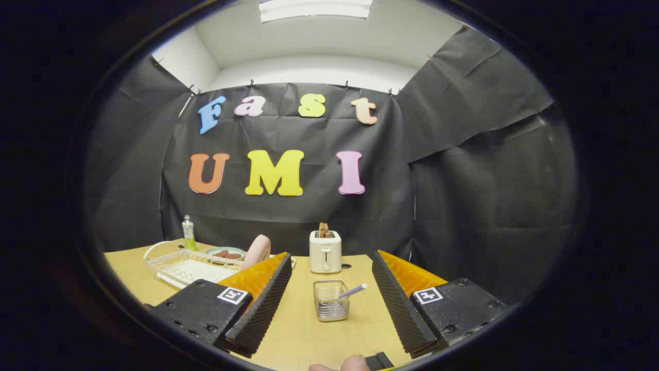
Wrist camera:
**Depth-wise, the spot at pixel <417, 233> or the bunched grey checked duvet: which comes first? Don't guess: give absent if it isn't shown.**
absent

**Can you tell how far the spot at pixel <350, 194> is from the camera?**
approximately 97.7 cm

